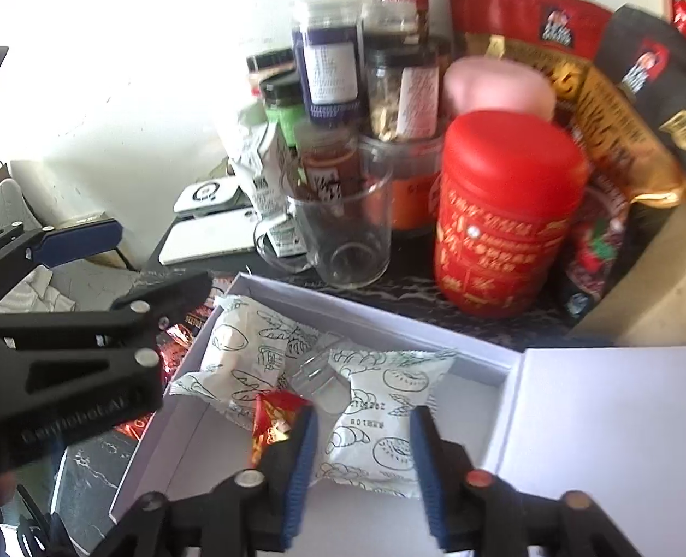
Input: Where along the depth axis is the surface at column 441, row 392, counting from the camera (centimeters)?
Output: 23.2 centimeters
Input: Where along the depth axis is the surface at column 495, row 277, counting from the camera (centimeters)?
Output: 22.4 centimeters
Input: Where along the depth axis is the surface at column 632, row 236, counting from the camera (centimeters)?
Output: 15.9 centimeters
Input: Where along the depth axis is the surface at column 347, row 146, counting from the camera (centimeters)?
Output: 28.9 centimeters
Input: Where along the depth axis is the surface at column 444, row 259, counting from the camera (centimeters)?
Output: 25.8 centimeters
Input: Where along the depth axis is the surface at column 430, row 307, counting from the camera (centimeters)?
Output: 28.6 centimeters
